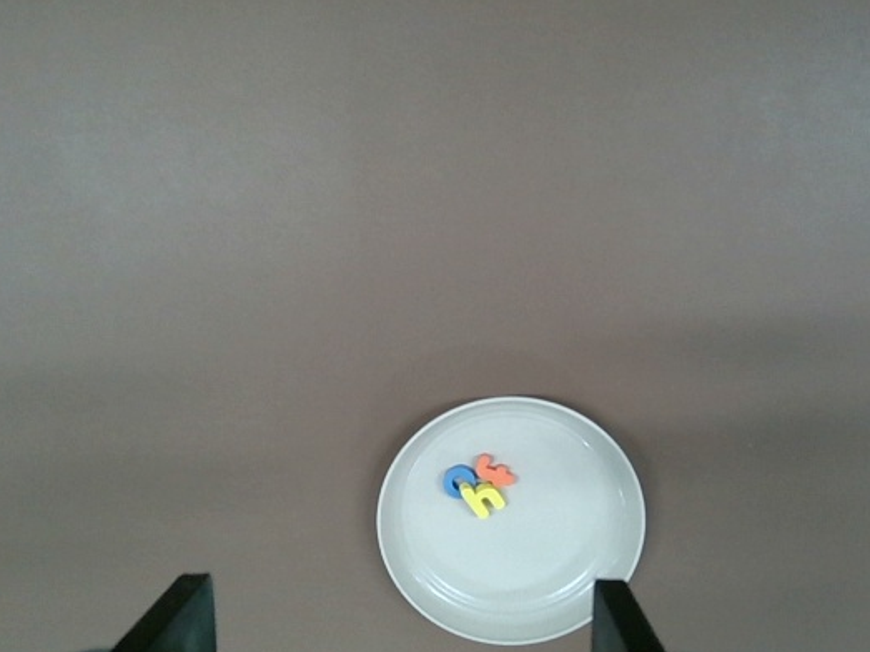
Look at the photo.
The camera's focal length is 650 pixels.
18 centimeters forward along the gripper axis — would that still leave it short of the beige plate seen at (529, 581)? yes
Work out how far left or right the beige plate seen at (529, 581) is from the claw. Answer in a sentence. Laterally, the beige plate seen at (529, 581) lies away from the gripper tips by 7.6 centimeters right.
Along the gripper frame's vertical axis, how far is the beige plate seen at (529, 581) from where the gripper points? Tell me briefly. It's 15.6 centimeters down.
